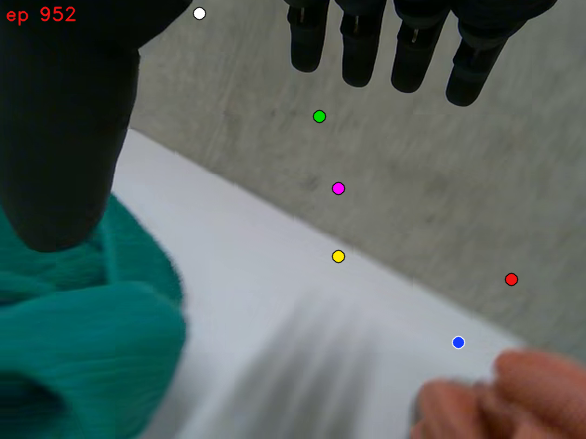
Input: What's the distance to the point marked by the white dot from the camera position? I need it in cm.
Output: About 64.0 cm.
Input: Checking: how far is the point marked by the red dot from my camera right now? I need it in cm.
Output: Depth: 56.3 cm.
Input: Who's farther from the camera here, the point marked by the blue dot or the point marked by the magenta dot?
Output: The more distant is the point marked by the magenta dot.
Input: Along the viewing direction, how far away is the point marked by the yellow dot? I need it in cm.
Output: Depth: 59.2 cm.
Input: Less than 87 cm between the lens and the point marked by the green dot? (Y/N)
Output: Y
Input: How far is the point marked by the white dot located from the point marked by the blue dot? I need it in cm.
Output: Roughly 67.3 cm.
